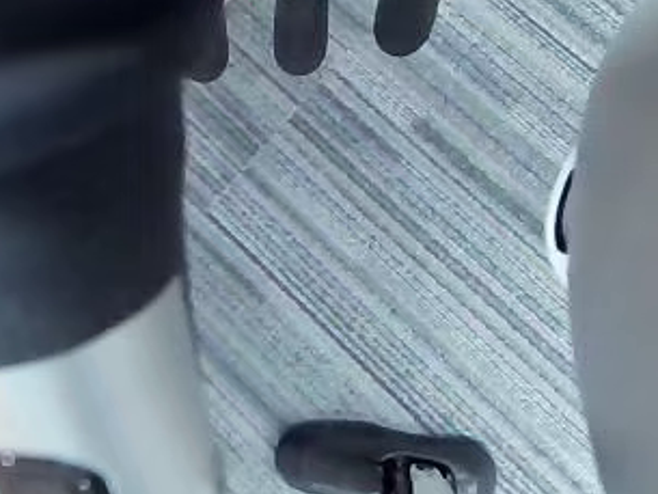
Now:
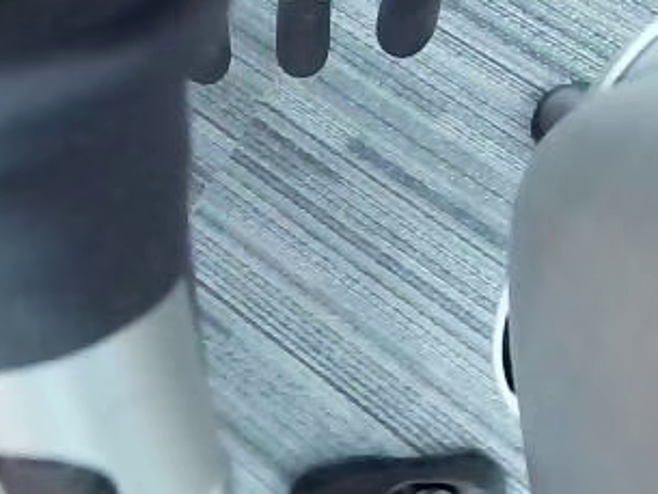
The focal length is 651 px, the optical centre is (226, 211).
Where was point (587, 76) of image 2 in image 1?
out of view
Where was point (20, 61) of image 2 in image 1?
on the gripper
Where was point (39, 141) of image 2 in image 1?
on the gripper
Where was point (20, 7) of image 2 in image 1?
on the gripper
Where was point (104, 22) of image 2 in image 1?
on the gripper
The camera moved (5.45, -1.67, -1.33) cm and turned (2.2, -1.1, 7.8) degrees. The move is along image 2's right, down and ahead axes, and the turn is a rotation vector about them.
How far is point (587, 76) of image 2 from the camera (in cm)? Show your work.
Match in image 1: out of view, so can't triangulate
Depth ≈ 53.0 cm
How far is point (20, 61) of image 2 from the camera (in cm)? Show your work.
Match in image 1: it moves with the camera, so can't triangulate
Depth ≈ 4.2 cm
